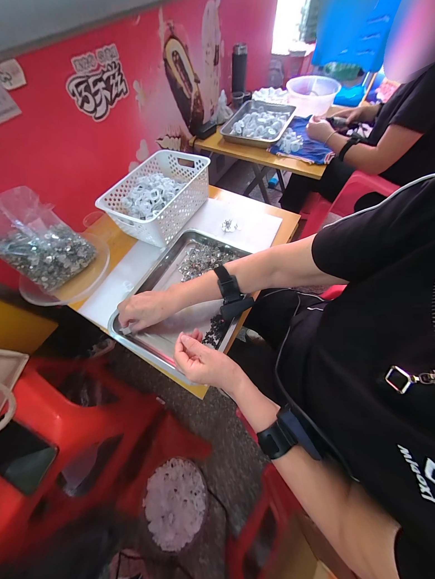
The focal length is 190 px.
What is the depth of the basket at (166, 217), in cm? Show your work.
Edge pixels: (199, 155), (127, 234)
Physical size: about 34.9 cm
Apparent size = sqrt((199 - 127)^2 + (234 - 155)^2) = 107 px
Depth = focal length * physical size / apparent size = 190 * 34.9 / 107 = 62.0 cm
